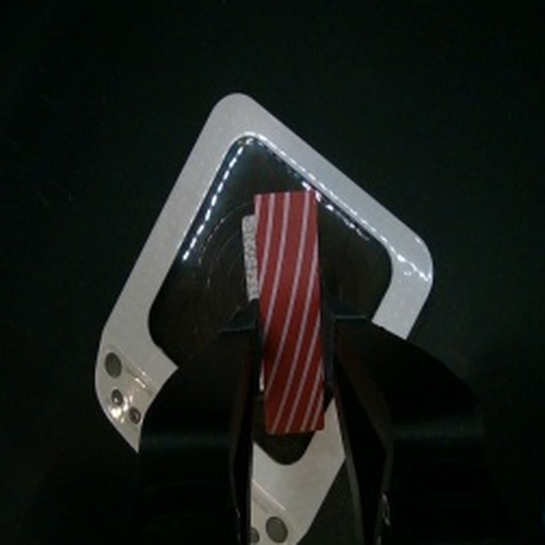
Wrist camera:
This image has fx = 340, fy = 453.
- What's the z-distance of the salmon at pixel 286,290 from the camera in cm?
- Looks like 13.1 centimetres.
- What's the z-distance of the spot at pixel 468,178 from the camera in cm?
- Looks like 21.2 centimetres.
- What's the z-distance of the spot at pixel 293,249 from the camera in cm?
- Looks like 13.1 centimetres.
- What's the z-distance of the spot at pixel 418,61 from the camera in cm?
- Looks like 22.3 centimetres.
